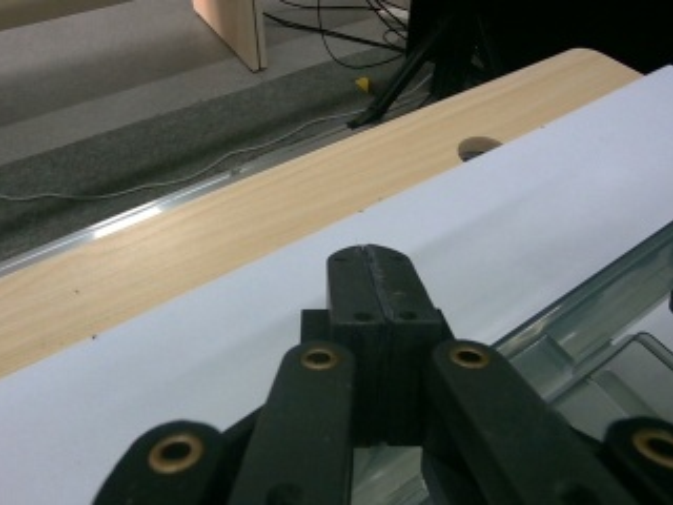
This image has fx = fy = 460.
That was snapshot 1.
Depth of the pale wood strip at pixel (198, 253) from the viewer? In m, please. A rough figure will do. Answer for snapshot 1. About 0.34 meters
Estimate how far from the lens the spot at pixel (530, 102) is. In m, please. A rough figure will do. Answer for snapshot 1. About 0.48 meters
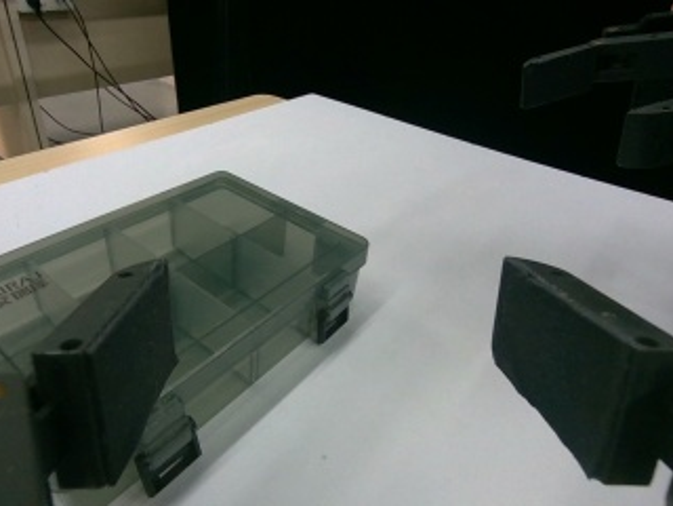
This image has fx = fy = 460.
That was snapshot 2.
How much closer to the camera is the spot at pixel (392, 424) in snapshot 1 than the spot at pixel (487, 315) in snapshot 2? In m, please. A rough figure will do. 0.23 meters
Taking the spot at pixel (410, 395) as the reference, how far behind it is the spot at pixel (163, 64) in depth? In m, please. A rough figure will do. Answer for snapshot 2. About 1.49 meters
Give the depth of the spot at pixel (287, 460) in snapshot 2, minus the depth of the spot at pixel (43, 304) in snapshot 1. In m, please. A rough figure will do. -0.11 meters
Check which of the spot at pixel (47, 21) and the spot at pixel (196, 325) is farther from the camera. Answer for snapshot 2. The spot at pixel (47, 21)
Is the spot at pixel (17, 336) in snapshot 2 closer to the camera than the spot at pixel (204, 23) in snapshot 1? Yes
